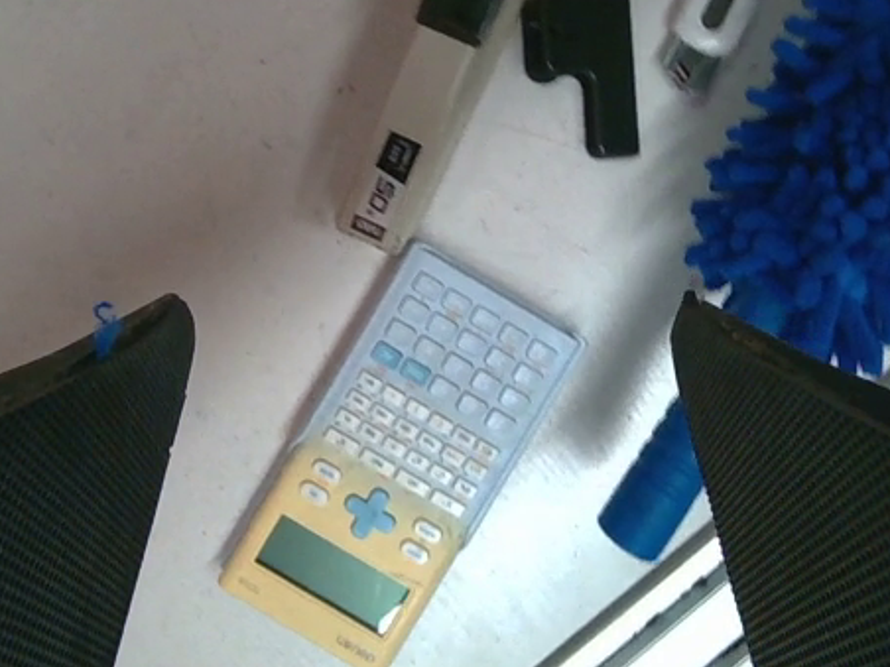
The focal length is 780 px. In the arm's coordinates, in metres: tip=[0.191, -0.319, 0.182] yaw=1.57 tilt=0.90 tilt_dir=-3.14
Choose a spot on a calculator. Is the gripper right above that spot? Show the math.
Calculator: at (400, 479)
Spot straight below the gripper: (434, 276)
Offset right in the picture: about -0.013 m
Offset up in the picture: about -0.080 m
Picture right, in the arm's axes = (cos(yaw), sin(yaw)) = (cos(1.57), sin(1.57)) = (0.001, 1.000)
Picture up, in the arm's axes = (-sin(yaw), cos(yaw)) = (-1.000, 0.001)
Move = offset right * picture right + offset up * picture up = -0.013 * (0.001, 1.000) + (-0.080) * (-1.000, 0.001) = (0.080, -0.013) m
Goal = tip + move = (0.191, -0.319) + (0.080, -0.013) = (0.271, -0.332) m
Length of the move = sqrt(0.080^2 + (-0.013)^2) = 0.081 m
Lined up (within 0.02 m)? 0.081 >= 0.02, so no
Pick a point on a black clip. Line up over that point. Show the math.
Black clip: at (587, 26)
Spot straight below the gripper: (434, 276)
Offset right in the picture: about 0.060 m
Offset up in the picture: about 0.098 m
Picture right, in the arm's axes = (cos(yaw), sin(yaw)) = (cos(1.57), sin(1.57)) = (0.001, 1.000)
Picture up, in the arm's axes = (-sin(yaw), cos(yaw)) = (-1.000, 0.001)
Move = offset right * picture right + offset up * picture up = 0.060 * (0.001, 1.000) + 0.098 * (-1.000, 0.001) = (-0.098, 0.060) m
Goal = tip + move = (0.191, -0.319) + (-0.098, 0.060) = (0.093, -0.259) m
Length of the move = sqrt((-0.098)^2 + 0.060^2) = 0.115 m
Lined up before the move (within 0.02 m)? 0.115 >= 0.02, so no
